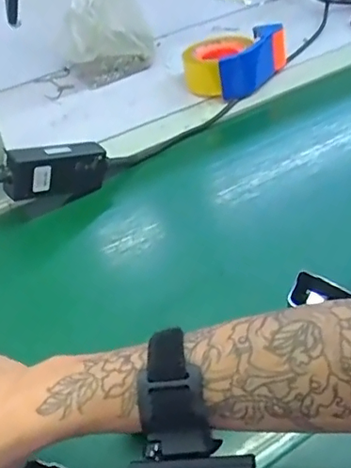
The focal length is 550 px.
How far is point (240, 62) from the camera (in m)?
0.77
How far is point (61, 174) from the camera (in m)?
0.60
